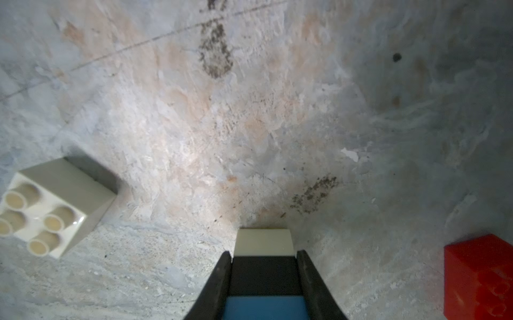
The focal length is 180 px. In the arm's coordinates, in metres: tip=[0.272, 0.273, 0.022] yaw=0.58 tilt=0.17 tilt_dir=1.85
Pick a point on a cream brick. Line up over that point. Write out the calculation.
Cream brick: pixel (263, 240)
Going straight down, the gripper lands at: (261, 235)
Offset right in the picture: about 0.001 m
Offset up in the picture: about 0.007 m (measured in the arm's xy plane; from this camera angle, the point appears below the landing spot)
Picture right, in the arm's axes = (cos(yaw), sin(yaw)) = (cos(0.58), sin(0.58)) = (0.836, 0.548)
Picture up, in the arm's axes = (-sin(yaw), cos(yaw)) = (-0.548, 0.836)
Move = offset right * picture right + offset up * picture up = 0.001 * (0.836, 0.548) + 0.007 * (-0.548, 0.836) = (-0.003, 0.006) m
Goal = tip + move = (0.272, 0.273) + (-0.003, 0.006) = (0.269, 0.279) m
Length of the move = sqrt((-0.003)^2 + 0.006^2) = 0.007 m
Lined up before moving (within 0.02 m)? 0.007 < 0.02, so yes
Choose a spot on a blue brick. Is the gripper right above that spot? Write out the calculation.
Blue brick: pixel (265, 307)
Going straight down, the gripper lands at: (261, 235)
Offset right in the picture: about -0.001 m
Offset up in the picture: about 0.006 m (measured in the arm's xy plane; from this camera angle, the point appears below the landing spot)
Picture right, in the arm's axes = (cos(yaw), sin(yaw)) = (cos(0.58), sin(0.58)) = (0.836, 0.548)
Picture up, in the arm's axes = (-sin(yaw), cos(yaw)) = (-0.548, 0.836)
Move = offset right * picture right + offset up * picture up = -0.001 * (0.836, 0.548) + 0.006 * (-0.548, 0.836) = (-0.004, 0.004) m
Goal = tip + move = (0.272, 0.273) + (-0.004, 0.004) = (0.268, 0.277) m
Length of the move = sqrt((-0.004)^2 + 0.004^2) = 0.006 m
Lined up (within 0.02 m)? 0.006 < 0.02, so yes
